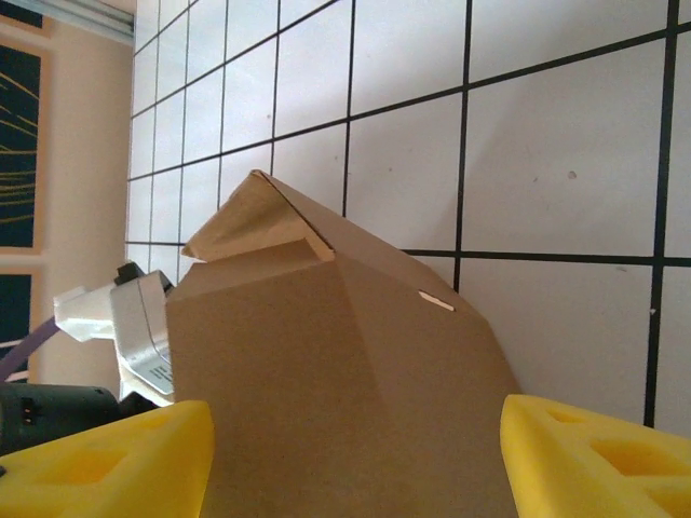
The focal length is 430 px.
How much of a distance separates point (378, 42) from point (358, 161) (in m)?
0.085

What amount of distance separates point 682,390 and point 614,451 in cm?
14.9

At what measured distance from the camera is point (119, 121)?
0.756 metres

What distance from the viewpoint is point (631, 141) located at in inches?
7.63

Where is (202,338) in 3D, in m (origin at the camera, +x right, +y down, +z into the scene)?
(-0.038, 0.020, 0.114)

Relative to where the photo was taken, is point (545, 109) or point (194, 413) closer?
point (194, 413)

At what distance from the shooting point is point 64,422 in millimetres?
211

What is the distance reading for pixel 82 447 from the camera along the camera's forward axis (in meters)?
0.071

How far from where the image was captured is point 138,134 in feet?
2.151

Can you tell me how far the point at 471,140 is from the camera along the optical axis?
9.91 inches

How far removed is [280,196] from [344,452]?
0.086 metres

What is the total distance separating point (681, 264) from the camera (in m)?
0.180

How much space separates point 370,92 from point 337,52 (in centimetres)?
5.6

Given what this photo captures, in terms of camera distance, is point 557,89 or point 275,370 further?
point 557,89

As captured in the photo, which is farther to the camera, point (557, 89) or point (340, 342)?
point (557, 89)

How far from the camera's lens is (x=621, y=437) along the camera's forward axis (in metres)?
0.070

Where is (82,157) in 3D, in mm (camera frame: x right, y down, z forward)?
(-448, -182, 721)
